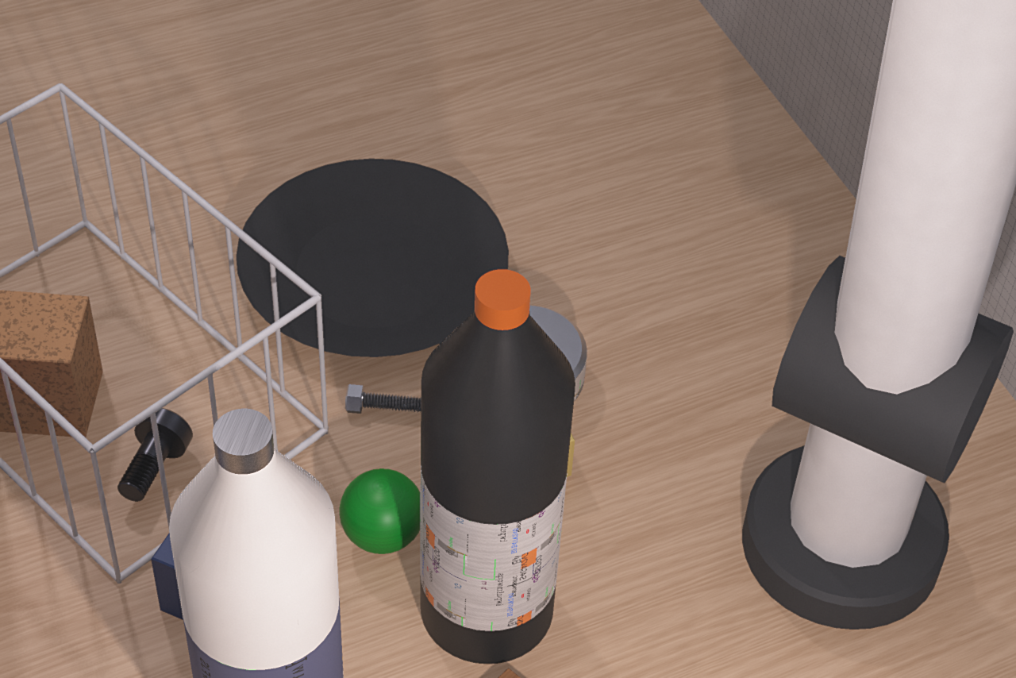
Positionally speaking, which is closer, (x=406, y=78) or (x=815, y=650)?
(x=815, y=650)

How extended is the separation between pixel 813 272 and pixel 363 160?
36.0cm

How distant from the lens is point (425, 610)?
1262 millimetres

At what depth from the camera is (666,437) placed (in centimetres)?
138.7

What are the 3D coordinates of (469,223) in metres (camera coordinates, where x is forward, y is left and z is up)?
(1.497, 0.029, 0.088)

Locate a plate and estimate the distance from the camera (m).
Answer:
[372,255], 1.486 m

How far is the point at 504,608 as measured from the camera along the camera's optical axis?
1212mm

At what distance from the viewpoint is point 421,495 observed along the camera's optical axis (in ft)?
3.868

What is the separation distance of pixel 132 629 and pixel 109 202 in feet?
1.285

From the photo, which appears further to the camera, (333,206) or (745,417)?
(333,206)

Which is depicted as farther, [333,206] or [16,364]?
[333,206]

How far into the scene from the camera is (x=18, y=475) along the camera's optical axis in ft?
4.389

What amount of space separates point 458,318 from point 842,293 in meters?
0.390

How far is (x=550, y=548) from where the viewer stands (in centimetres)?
119.5

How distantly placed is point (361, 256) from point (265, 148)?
0.476ft

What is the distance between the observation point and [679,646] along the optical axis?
4.180 ft

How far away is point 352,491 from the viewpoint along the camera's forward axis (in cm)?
128.5

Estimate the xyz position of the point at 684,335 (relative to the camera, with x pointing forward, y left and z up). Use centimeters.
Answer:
(145.0, -13.1, 0.3)

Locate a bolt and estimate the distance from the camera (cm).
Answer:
(145, 455), 132.5 cm
